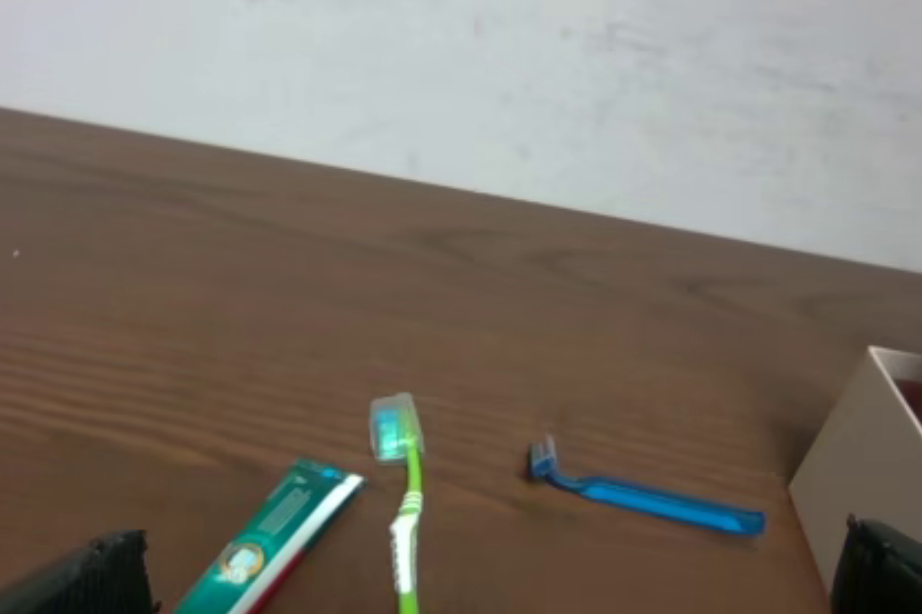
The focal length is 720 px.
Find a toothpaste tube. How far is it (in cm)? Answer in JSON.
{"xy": [220, 606], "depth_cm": 24.0}
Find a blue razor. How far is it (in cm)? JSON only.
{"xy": [648, 499], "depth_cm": 33.3}
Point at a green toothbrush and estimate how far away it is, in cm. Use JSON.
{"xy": [397, 442], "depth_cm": 33.2}
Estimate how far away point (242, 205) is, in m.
0.521
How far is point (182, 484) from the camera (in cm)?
30.3
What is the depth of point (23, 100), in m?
0.590
